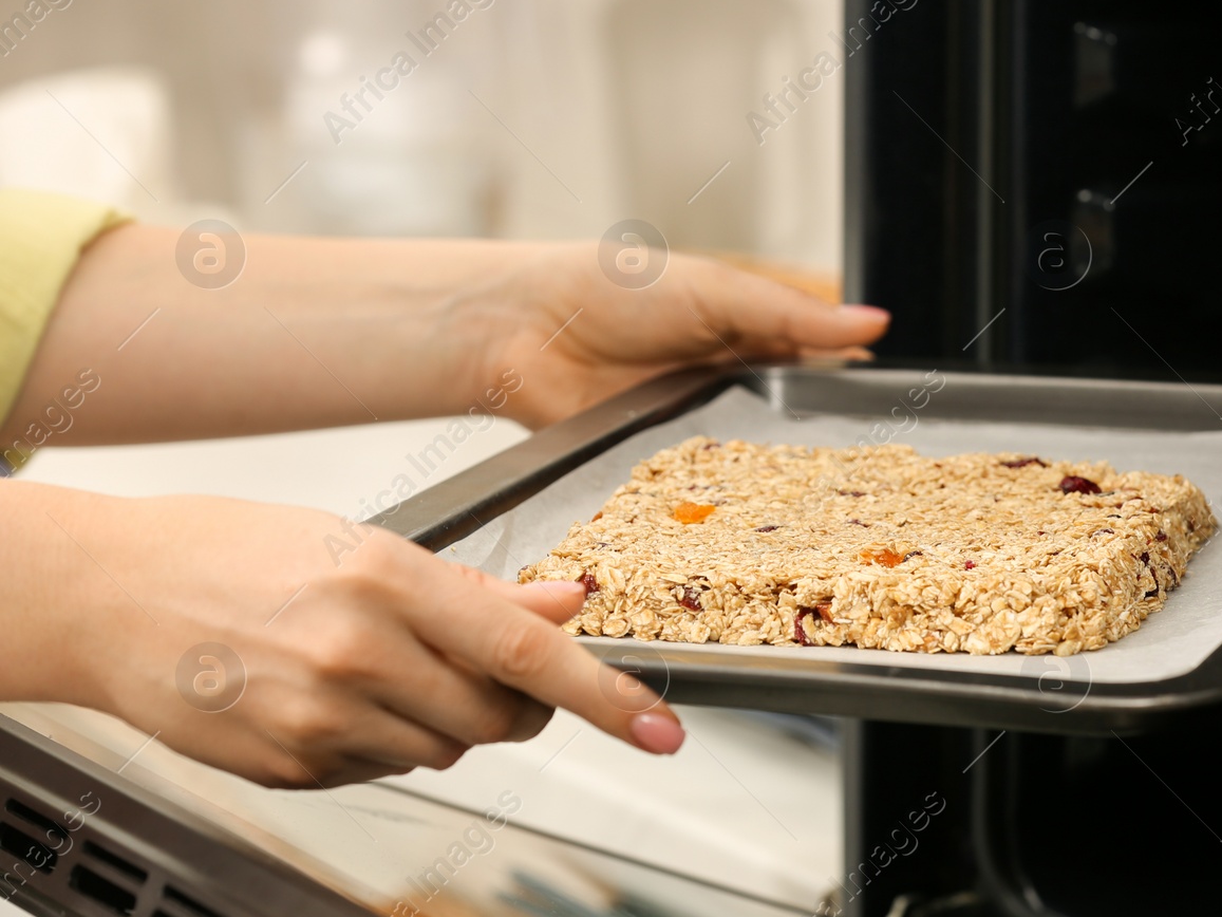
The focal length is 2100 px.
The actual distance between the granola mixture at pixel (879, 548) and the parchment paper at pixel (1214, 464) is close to 158 millimeters.
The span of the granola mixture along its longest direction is 212 millimeters.
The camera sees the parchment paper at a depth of 741 millimeters.
